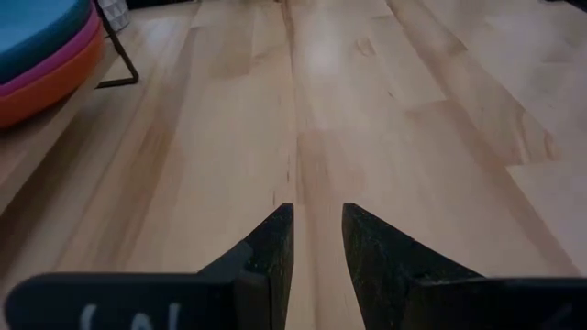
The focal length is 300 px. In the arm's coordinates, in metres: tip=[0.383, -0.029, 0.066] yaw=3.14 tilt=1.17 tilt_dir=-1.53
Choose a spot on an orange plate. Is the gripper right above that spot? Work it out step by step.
Orange plate: at (41, 93)
Spot straight below the gripper: (329, 300)
Error right in the picture ≈ -0.188 m
Error up in the picture ≈ 0.121 m
Picture right, in the arm's axes = (cos(yaw), sin(yaw)) = (cos(3.14), sin(3.14)) = (-1.000, 0.002)
Picture up, in the arm's axes = (-sin(yaw), cos(yaw)) = (-0.002, -1.000)
Move = error right * picture right + error up * picture up = -0.188 * (-1.000, 0.002) + 0.121 * (-0.002, -1.000) = (0.188, -0.121) m
New position = tip + move = (0.383, -0.029) + (0.188, -0.121) = (0.571, -0.150) m
Distance to move = sqrt(0.188^2 + (-0.121)^2) = 0.224 m
Lined up (within 0.02 m)? 0.224 >= 0.02, so no
